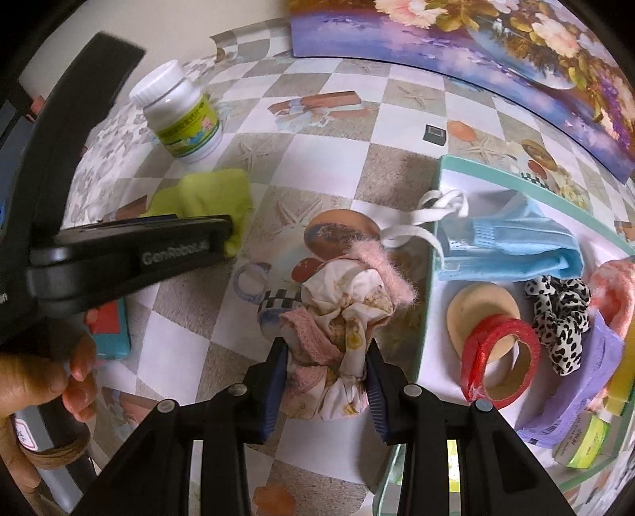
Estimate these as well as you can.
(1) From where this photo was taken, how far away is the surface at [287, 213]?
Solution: 16.9 centimeters
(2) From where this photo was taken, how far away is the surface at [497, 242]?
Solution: 9.6 centimeters
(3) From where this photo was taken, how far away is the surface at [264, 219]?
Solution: 17.0 centimeters
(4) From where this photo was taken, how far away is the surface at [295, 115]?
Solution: 19.8 centimeters
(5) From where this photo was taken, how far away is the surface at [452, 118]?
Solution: 17.6 centimeters
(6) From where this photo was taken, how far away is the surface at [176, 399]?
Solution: 14.3 centimeters
